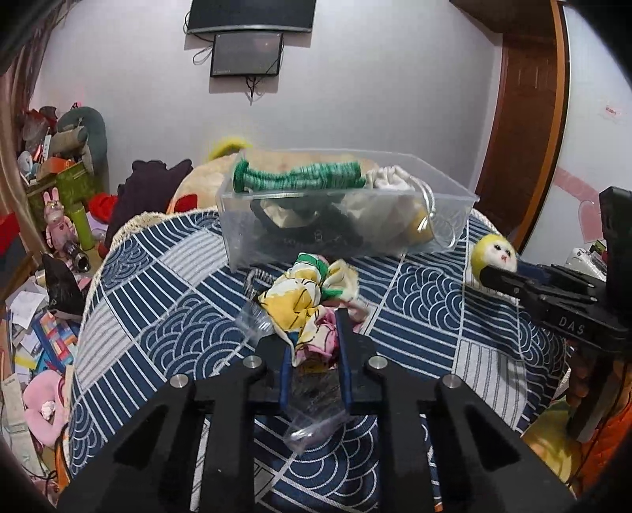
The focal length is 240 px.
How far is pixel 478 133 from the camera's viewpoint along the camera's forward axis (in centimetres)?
167.6

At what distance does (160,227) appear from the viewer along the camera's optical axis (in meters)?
0.264

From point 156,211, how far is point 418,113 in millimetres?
1789

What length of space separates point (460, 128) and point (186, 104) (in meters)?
2.090

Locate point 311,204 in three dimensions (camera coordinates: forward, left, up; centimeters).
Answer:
(19.0, 0.4, 4.1)

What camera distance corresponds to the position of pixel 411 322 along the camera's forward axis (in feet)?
0.588

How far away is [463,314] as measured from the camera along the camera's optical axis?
18.3 cm

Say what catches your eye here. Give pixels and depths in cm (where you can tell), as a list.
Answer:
- clear plastic bin (344, 205)
- blue patterned tablecloth (179, 315): 17.3 cm
- clear plastic bag (311, 414)
- floral fabric scrunchie (305, 297): 11.9 cm

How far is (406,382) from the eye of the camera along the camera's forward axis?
6.9 cm

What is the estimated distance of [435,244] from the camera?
0.244m

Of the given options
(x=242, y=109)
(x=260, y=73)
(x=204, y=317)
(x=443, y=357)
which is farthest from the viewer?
(x=242, y=109)

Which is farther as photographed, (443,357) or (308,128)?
(308,128)

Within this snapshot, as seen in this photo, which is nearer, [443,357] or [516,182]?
[443,357]

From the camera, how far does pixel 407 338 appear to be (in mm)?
167

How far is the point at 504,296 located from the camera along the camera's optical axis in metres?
0.199

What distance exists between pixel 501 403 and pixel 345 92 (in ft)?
5.435

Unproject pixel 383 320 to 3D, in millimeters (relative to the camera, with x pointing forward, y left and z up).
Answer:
(182, -53, -51)

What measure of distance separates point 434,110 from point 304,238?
75.68 inches
